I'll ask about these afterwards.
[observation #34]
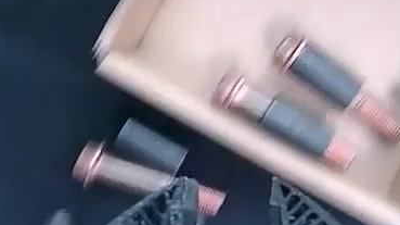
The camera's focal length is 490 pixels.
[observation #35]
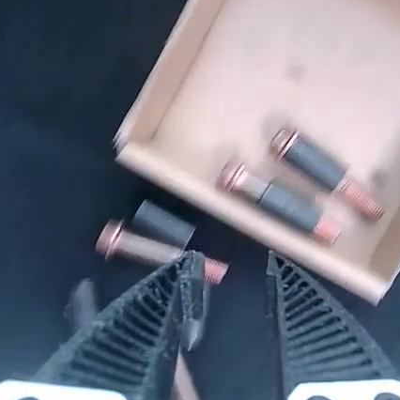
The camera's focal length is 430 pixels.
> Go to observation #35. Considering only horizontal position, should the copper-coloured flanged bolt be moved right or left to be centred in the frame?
Left.
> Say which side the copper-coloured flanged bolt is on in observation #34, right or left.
Right.
